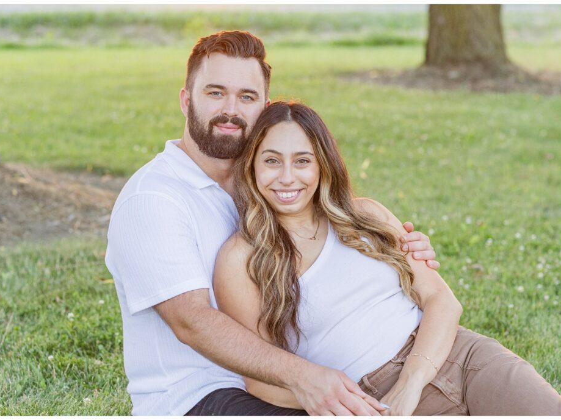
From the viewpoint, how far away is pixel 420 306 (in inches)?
134

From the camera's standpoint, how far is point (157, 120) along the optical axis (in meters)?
10.9

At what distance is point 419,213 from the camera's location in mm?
6911

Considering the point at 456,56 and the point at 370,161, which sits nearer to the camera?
the point at 370,161

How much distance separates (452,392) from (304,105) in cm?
135

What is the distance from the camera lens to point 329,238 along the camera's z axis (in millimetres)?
3325

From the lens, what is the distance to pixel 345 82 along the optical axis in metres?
14.1

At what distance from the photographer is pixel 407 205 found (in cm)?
712

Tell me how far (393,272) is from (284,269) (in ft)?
1.70

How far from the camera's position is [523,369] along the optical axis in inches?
119

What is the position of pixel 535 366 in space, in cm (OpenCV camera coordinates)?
(143, 88, 427)

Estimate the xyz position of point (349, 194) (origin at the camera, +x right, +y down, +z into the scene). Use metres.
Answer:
(0.31, -0.07, 3.43)

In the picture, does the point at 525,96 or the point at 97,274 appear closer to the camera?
the point at 97,274

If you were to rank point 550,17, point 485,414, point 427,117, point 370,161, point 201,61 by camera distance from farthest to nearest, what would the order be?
1. point 550,17
2. point 427,117
3. point 370,161
4. point 201,61
5. point 485,414

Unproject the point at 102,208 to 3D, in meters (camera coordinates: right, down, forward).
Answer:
(-1.62, -0.02, 6.96)

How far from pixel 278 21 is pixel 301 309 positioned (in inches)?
1012

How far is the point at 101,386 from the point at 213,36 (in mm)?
1936

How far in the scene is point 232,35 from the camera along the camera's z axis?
358 cm

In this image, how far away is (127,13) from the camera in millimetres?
27111

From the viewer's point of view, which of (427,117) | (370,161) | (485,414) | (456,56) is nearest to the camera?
(485,414)

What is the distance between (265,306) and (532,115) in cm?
912

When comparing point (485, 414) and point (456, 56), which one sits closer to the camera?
point (485, 414)

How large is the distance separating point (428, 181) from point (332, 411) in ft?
18.0
